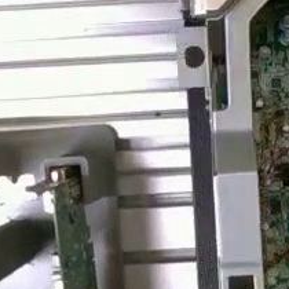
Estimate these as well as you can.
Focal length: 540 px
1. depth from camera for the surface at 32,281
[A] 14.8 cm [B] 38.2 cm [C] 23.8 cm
B
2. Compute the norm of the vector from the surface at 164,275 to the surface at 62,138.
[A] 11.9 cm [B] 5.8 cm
A
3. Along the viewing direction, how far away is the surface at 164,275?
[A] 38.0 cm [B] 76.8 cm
A
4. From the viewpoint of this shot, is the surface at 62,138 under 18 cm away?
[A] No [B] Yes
A
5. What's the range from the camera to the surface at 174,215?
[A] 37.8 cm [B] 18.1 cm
A
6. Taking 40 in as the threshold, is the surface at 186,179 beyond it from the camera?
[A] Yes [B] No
B
